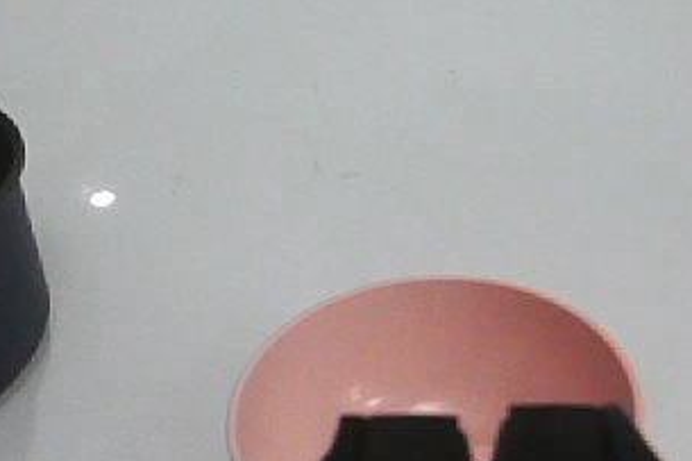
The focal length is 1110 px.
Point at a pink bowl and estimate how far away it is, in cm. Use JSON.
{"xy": [445, 346], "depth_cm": 42.2}
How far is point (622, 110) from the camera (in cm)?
65.7
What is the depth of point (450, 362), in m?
0.422
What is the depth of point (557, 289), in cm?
51.1
